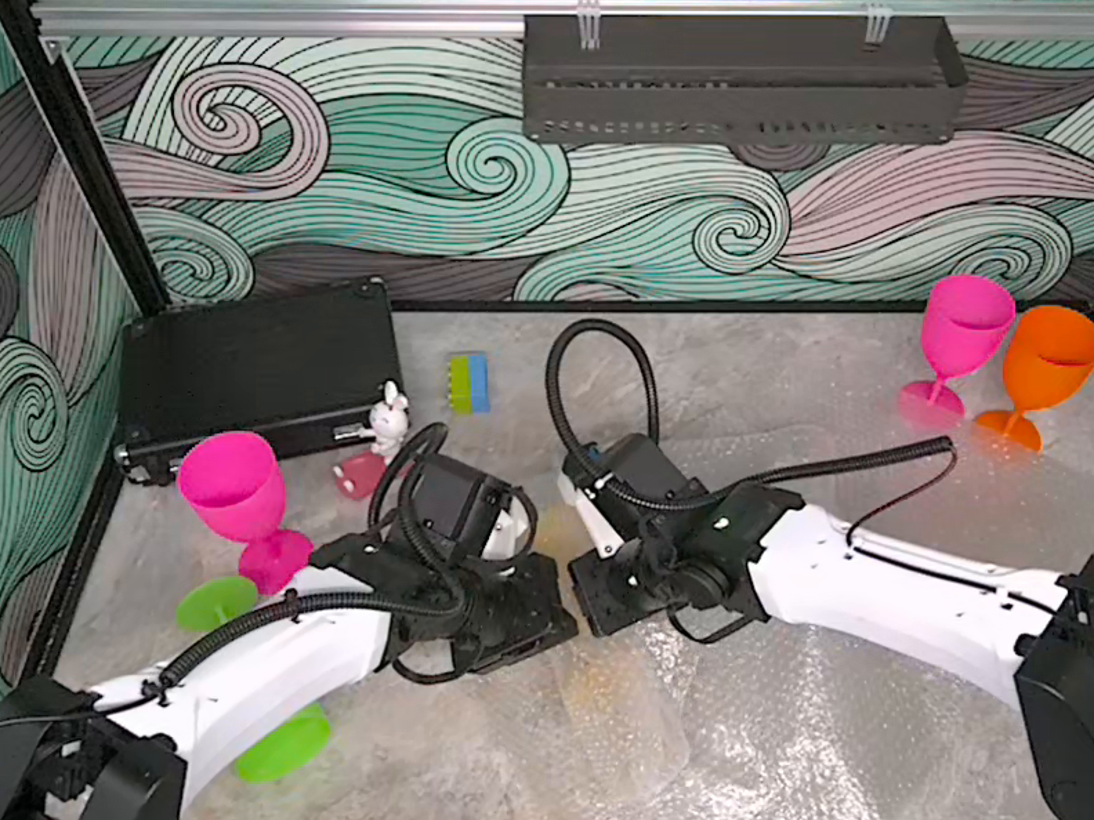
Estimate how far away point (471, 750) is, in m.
0.885
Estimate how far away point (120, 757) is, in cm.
45.0
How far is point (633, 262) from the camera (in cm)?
122.4
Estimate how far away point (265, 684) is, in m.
0.520
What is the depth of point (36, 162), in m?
1.022
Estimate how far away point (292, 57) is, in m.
1.024
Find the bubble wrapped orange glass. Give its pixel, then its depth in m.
(1053, 352), 0.994 m
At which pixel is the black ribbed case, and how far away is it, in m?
(307, 362), 1.197 m
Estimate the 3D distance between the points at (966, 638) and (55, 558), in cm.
92.5
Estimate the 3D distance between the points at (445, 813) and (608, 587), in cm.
25.4
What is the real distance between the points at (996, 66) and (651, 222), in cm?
40.5
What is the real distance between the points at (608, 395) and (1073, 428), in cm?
52.0
